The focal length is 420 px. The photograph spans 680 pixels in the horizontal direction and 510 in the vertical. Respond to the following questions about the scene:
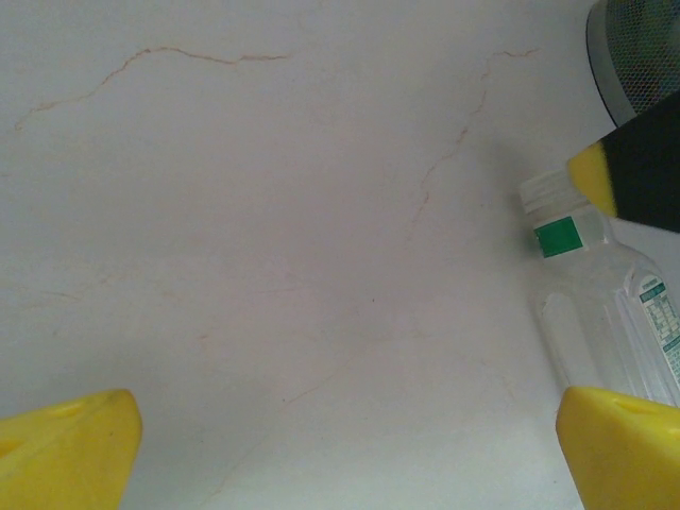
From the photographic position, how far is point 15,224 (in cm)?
14.7

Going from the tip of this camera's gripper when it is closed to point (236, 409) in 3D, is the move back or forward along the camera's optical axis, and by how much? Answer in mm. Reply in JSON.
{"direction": "forward", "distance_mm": 72}

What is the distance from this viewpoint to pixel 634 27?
34.5 cm

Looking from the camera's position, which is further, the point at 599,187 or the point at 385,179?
the point at 385,179

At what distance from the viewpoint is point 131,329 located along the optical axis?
0.155 meters

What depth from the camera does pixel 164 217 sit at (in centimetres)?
17.1

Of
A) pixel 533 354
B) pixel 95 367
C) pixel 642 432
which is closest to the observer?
pixel 642 432

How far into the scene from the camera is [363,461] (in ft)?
0.605

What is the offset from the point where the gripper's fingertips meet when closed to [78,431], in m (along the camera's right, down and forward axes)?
(-0.049, -0.003, -0.019)

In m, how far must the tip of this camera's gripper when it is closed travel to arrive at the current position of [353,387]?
0.101

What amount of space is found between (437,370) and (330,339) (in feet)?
0.204

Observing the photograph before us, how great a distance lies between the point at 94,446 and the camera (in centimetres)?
7.8

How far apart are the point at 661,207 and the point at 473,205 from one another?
0.104 meters

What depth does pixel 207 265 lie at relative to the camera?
17.4cm

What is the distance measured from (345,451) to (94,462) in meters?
0.124

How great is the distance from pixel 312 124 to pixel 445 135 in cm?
9.2

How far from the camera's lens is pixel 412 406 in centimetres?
20.2

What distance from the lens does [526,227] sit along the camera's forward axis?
274 mm

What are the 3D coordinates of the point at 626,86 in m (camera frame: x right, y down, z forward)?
(0.242, -0.142, 0.350)

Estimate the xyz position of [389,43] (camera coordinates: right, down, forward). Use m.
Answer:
(0.030, -0.131, 0.257)

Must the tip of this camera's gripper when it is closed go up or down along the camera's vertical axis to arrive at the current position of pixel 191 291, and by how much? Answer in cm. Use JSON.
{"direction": "up", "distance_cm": 2.0}

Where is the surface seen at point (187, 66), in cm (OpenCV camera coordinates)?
(-7.1, -8.7, 19.2)

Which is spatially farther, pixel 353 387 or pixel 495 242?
pixel 495 242

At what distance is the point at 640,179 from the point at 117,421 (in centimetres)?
19.5

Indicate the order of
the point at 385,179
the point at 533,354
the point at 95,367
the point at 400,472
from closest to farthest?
1. the point at 95,367
2. the point at 400,472
3. the point at 385,179
4. the point at 533,354

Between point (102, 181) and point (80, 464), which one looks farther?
point (102, 181)

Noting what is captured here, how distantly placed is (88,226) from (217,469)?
0.341 ft
